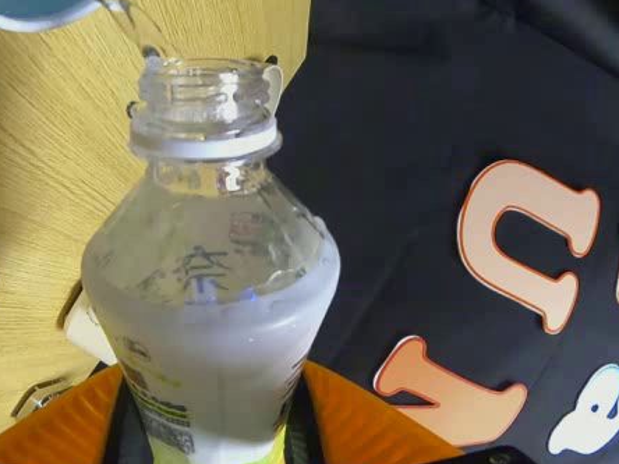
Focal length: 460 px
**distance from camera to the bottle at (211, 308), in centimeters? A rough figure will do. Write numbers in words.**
Eight centimetres.

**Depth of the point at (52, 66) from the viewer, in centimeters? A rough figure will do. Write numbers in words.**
Twenty-two centimetres.

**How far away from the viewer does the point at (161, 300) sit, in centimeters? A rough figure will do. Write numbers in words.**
Eight centimetres.

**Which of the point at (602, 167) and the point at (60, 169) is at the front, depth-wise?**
The point at (60, 169).

